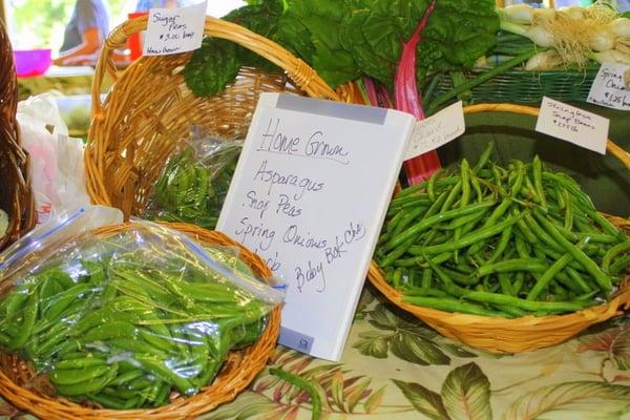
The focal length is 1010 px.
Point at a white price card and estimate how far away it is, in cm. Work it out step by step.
Position in the image: (316, 207)
Edges: (306, 352), (320, 100)
Size in pixels = √((320 − 306)² + (352 − 100)²) = 252 px
Actual size ≈ 28.2 cm
Depth = focal length × actual size ÷ size in pixels = 1010 × 28.2 ÷ 252 = 113.0 cm
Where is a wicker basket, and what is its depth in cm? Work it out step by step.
Position in the image: (173, 109)
Edges: (85, 155), (287, 53)
Size in pixels = √((287 − 85)² + (155 − 53)²) = 226 px
Actual size ≈ 29.8 cm
Depth = focal length × actual size ÷ size in pixels = 1010 × 29.8 ÷ 226 = 133.2 cm
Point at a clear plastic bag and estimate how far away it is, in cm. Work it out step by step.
Position in the image: (51, 156)
Edges: (36, 96), (65, 209)
Size in pixels = √((65 − 36)² + (209 − 96)²) = 117 px
Actual size ≈ 15.8 cm
Depth = focal length × actual size ÷ size in pixels = 1010 × 15.8 ÷ 117 = 136.4 cm
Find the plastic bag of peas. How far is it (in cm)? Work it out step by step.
Position in the image: (194, 182)
Edges: (165, 219), (226, 141)
Size in pixels = √((226 − 165)² + (219 − 141)²) = 99 px
Actual size ≈ 13.0 cm
Depth = focal length × actual size ÷ size in pixels = 1010 × 13.0 ÷ 99 = 132.6 cm
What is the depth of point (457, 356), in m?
1.086
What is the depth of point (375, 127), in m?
1.117
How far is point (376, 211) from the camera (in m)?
1.089
